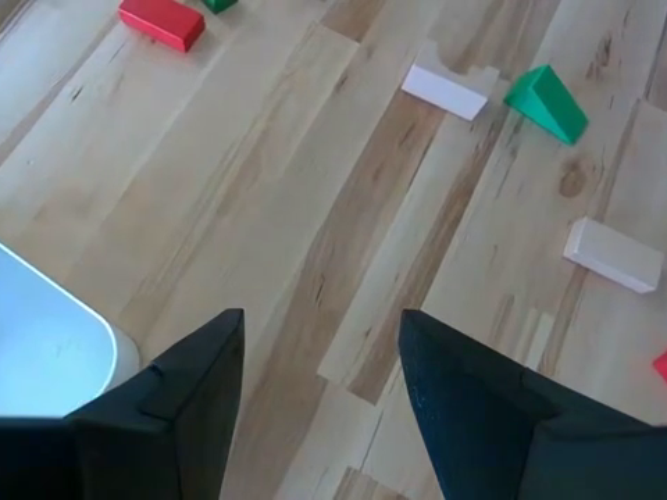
For a robot that picked up the red block near x=175, y=28, which way would it carry it to reach the plain wooden block near x=600, y=249, left or right in the frame?
Answer:
right
Moving the green block near x=539, y=97 toward the red block near x=175, y=28: is that a move to the left or to the right in this view?
Answer:
left
In this gripper camera view, is the plain wooden block near x=600, y=249 narrow enough to fit between fingers that open to 6 cm? Yes or no?
Answer:
yes
If the red block near x=175, y=28 were slid to the plain wooden block near x=600, y=249, which way would it move in the image, down or up?
Answer:
down
Based on the image, is the green block near x=539, y=97 more than 2 cm across? Yes or no?
Answer:
yes
